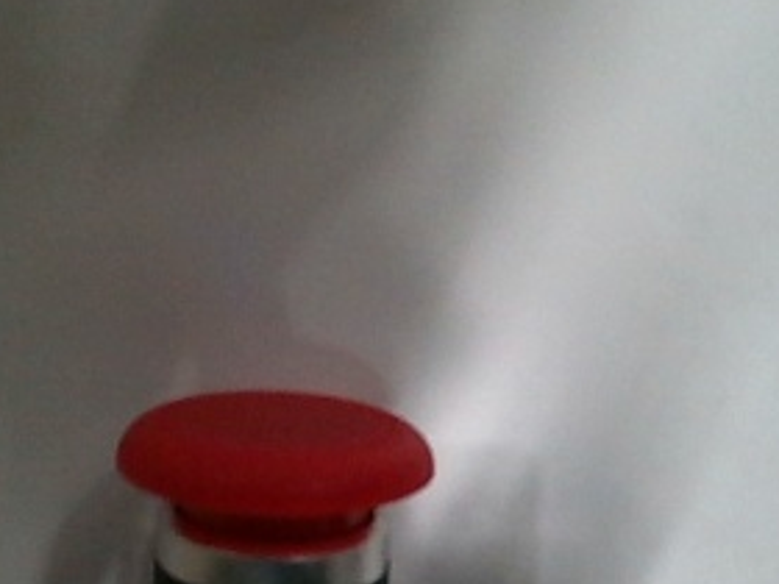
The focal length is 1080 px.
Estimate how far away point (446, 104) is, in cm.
14.9
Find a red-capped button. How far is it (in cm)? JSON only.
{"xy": [262, 471], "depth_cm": 12.9}
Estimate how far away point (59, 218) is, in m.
0.15
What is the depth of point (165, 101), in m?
0.15
